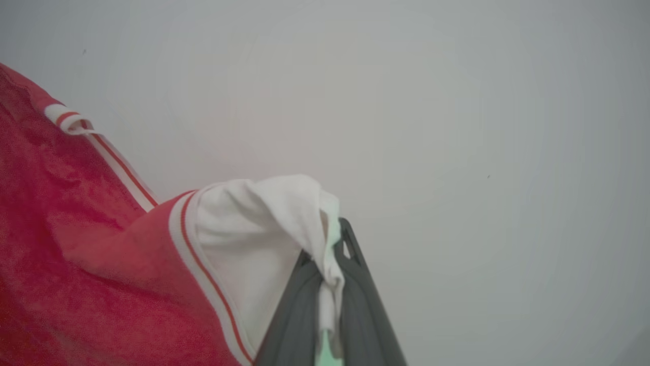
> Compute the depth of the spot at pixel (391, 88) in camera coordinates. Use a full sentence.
The spot at pixel (391, 88) sits 22.0 centimeters from the camera.
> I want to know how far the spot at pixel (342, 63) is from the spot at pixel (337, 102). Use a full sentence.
A straight line from the spot at pixel (342, 63) to the spot at pixel (337, 102) would be 3.4 centimeters long.
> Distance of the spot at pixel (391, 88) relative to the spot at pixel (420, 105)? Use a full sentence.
A straight line from the spot at pixel (420, 105) to the spot at pixel (391, 88) would be 3.0 centimeters long.
